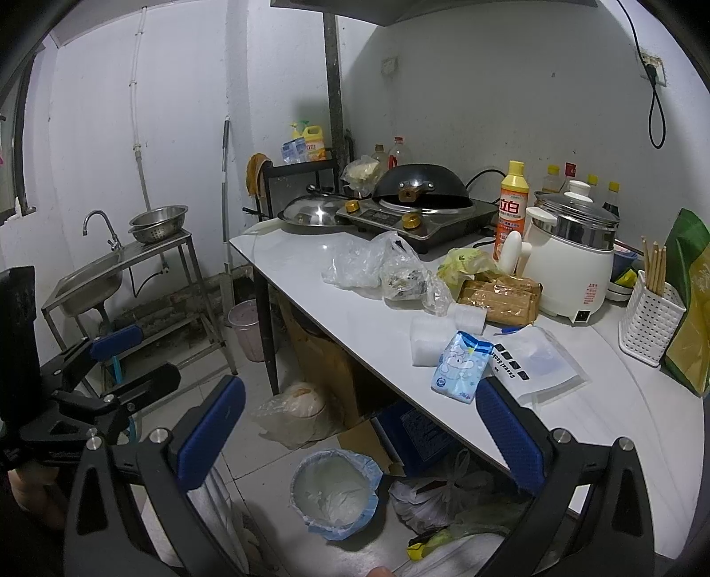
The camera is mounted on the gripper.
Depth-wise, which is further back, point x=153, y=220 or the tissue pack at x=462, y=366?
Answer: point x=153, y=220
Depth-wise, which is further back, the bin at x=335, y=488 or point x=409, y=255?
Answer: the bin at x=335, y=488
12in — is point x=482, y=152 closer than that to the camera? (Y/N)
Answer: N
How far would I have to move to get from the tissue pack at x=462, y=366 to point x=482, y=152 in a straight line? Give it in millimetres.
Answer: around 772mm
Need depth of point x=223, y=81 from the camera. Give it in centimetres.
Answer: around 109.6cm
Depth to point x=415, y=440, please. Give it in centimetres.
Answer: around 54.6cm
